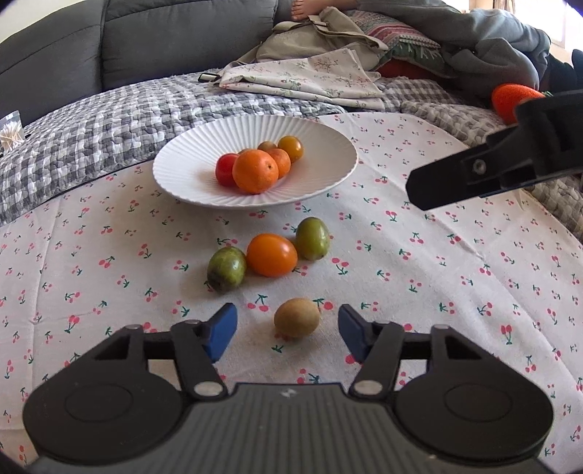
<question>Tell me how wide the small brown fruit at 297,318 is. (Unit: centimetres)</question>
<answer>around 2.8 centimetres</answer>
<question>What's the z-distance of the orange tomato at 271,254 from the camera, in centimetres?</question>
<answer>around 18.9 centimetres</answer>
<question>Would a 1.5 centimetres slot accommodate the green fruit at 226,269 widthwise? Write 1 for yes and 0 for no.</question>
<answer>0</answer>
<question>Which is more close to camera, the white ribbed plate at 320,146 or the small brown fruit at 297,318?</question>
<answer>the small brown fruit</answer>
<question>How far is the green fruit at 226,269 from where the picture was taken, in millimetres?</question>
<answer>around 179 millimetres</answer>
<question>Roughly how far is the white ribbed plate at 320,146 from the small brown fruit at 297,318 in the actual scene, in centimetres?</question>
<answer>around 22.0 centimetres</answer>
